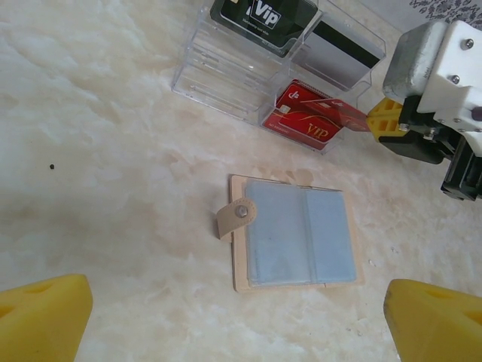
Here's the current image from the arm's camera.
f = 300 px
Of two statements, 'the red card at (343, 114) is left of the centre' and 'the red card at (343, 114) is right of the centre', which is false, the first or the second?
the first

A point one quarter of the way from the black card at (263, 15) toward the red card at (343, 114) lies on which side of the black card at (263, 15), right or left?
right

